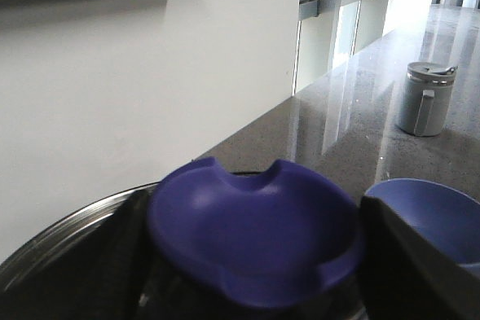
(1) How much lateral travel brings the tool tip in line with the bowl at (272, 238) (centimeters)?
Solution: Right: 0.4 cm
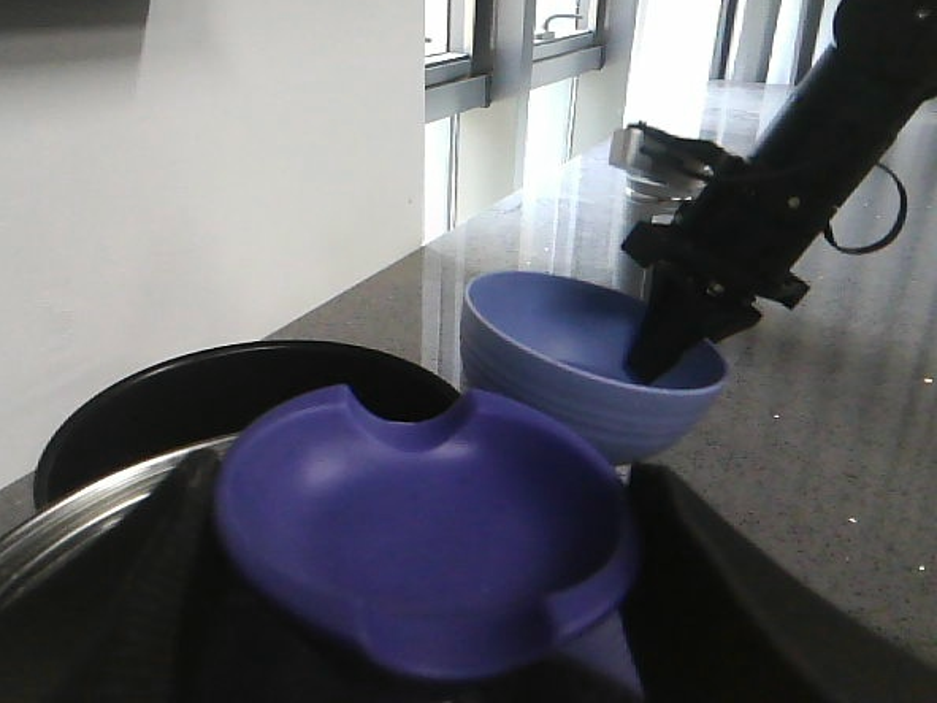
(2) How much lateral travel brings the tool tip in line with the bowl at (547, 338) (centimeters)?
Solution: Right: 7.6 cm
